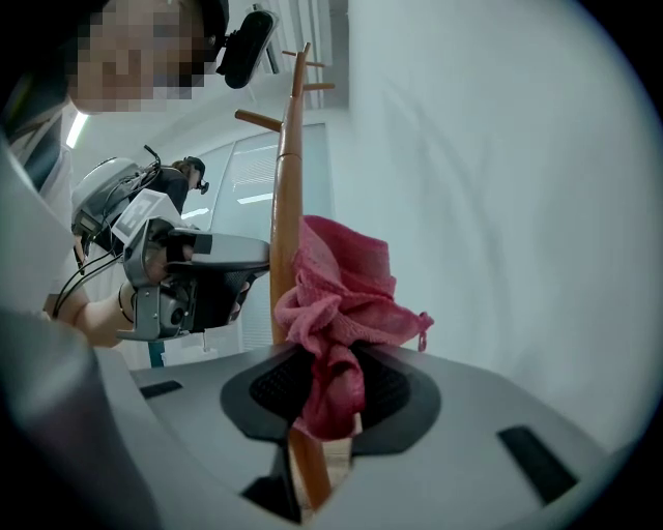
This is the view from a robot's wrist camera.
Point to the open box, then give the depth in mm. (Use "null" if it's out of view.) null
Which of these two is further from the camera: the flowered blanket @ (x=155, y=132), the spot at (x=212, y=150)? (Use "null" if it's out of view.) null
